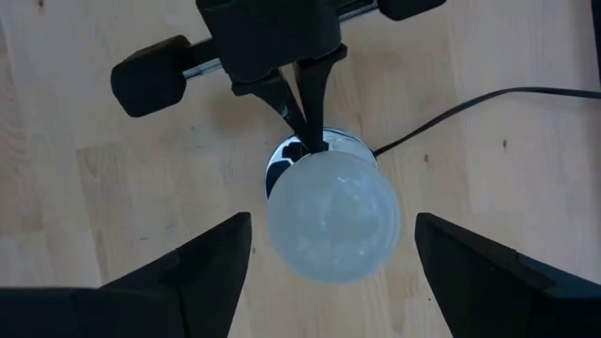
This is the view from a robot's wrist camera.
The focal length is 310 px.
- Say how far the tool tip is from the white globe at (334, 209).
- 1.8 cm
